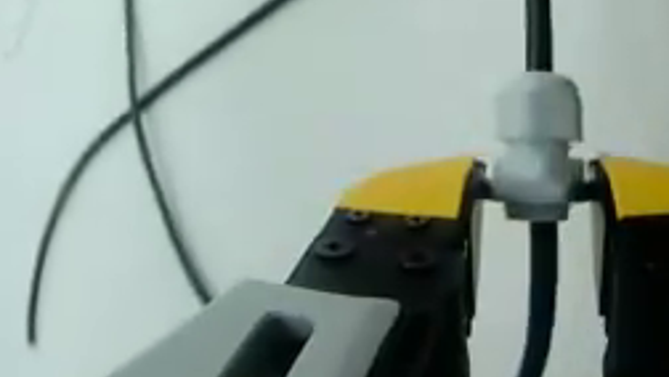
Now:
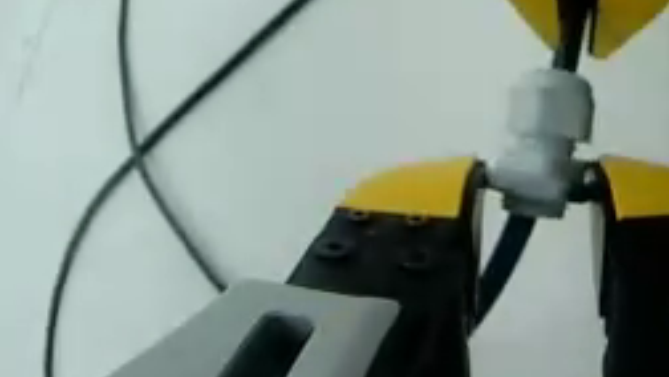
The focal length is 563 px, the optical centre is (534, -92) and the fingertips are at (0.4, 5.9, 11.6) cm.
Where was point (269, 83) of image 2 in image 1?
[274, 40]
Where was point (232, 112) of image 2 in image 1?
[239, 71]
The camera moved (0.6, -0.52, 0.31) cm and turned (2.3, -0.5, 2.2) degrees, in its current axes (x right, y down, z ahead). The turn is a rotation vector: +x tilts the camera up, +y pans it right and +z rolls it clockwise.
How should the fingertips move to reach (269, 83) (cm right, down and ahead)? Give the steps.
In image 1: (274, 40)
Lens distortion: too large to triangulate
Depth ≈ 26.7 cm
Right of the camera ≈ -14.2 cm
Down from the camera ≈ 9.4 cm
From the fingertips = (right, down, depth) − fingertips = (-14.2, 9.4, 26.7) − (0.4, 5.9, 11.6) = (-14.6, 3.5, 15.1) cm
Would closing now pinch that exact spot? no
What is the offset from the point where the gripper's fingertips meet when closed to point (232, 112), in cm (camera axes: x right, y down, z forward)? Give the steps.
In image 1: (239, 71)
Lens distortion: large, but it mostly cancels out here
With the camera's turn undone = (239, 71) rotated by (-2.3, 0.5, -2.2) degrees = (248, 106)
Shift in x = 248 − 232 = 16 px
Pixels from centre = 248 − 534 = -286 px
Depth = (focal length × move right − pixels from centre × move ahead) / shift = (563 × 0.6 − (-286) × 0.31) / 16 = (337.8 − (-88.66)) / 16 = 426.46 / 16 = 26.7 cm
Right of the camera ≈ -16.9 cm
Down from the camera ≈ 11.4 cm
From the fingertips = (right, down, depth) − fingertips = (-16.9, 11.4, 26.7) − (0.4, 5.9, 11.6) = (-17.3, 5.5, 15.1) cm
Would closing now pinch that exact spot? no
